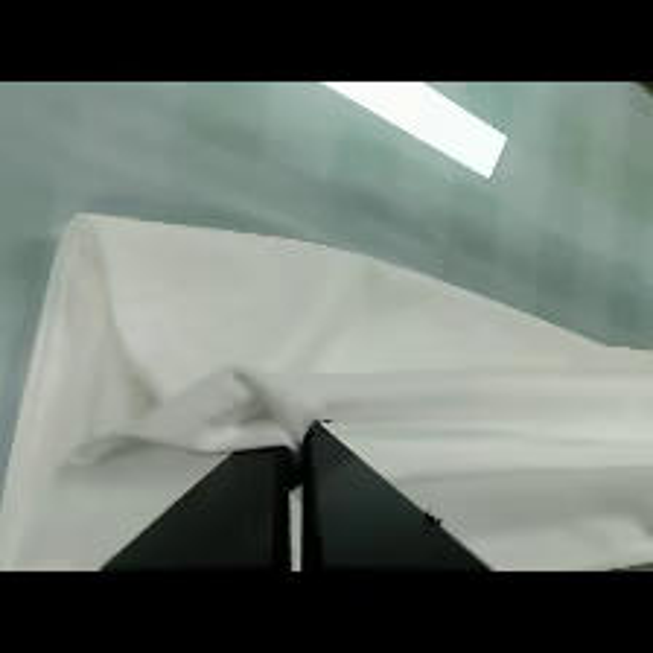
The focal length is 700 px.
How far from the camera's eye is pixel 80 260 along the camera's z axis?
0.248 m

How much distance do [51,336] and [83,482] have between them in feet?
0.168

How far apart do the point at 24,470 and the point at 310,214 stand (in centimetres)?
16.1

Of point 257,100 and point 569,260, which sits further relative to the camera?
point 569,260

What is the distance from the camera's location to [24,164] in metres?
0.245

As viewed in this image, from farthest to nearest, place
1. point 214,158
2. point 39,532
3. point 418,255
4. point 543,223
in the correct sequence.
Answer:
point 543,223 > point 418,255 > point 214,158 > point 39,532

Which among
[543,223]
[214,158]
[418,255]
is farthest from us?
[543,223]

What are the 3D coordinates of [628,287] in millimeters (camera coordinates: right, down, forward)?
(216, -34, 466)

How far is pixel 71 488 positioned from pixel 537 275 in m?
0.289

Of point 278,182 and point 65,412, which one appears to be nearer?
point 65,412

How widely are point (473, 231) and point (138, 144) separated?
19.0 centimetres

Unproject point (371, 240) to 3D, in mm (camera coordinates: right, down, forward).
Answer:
(32, -47, 336)

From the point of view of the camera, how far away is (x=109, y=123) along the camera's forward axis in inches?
10.41

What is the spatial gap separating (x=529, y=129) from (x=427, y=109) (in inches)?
3.35

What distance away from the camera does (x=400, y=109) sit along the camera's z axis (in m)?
0.352

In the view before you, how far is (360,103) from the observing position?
33.6 cm

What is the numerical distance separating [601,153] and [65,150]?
0.349m

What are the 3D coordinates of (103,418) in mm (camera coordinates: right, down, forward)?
(-69, 28, 240)

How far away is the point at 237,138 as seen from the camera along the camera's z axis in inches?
11.67

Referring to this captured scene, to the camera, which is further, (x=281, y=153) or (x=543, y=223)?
(x=543, y=223)

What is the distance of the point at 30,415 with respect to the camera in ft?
0.778

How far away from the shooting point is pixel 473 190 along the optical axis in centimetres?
38.1

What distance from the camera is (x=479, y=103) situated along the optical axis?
388mm
